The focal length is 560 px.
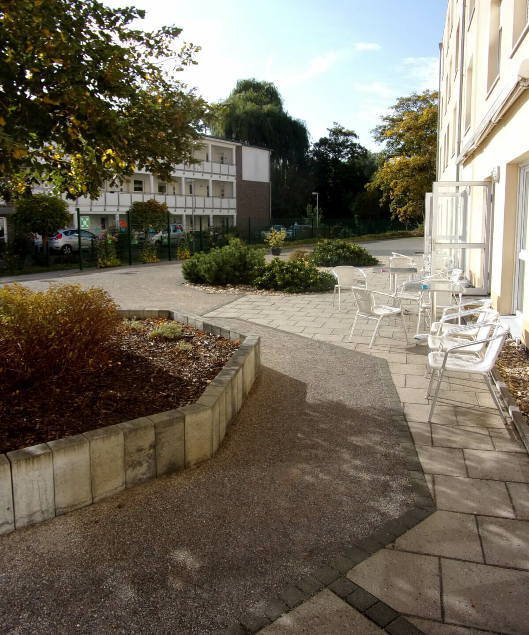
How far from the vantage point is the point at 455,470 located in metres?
3.84

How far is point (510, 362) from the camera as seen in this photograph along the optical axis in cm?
618

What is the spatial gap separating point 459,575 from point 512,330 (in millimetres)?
5228

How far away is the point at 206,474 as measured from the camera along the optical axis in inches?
149

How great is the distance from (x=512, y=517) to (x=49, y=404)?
3223 mm

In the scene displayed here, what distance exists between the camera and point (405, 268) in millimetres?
9766

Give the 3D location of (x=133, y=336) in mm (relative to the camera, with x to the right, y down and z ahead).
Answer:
(-1525, 217, 6512)

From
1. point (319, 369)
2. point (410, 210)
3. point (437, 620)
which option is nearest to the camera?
point (437, 620)

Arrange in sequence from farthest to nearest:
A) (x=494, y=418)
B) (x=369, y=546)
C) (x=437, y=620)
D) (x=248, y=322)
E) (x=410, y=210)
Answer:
(x=410, y=210)
(x=248, y=322)
(x=494, y=418)
(x=369, y=546)
(x=437, y=620)

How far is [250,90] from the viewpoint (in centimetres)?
5506

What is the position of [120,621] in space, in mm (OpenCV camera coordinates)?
(-623, 1317, 2434)

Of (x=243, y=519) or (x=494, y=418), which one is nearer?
(x=243, y=519)

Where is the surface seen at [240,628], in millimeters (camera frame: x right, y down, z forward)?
(-104, 1327, 2396)

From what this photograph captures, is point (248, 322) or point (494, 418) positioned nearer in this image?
point (494, 418)

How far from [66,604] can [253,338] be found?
12.6 feet

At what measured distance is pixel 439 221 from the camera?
12148mm

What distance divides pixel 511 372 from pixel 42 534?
470cm

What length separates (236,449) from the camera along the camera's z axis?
13.8ft

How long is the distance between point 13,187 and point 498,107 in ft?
20.5

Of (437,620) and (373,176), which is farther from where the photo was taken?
(373,176)

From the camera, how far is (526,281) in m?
6.86

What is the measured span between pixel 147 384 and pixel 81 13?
10.3 feet

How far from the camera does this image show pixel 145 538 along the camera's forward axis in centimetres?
306
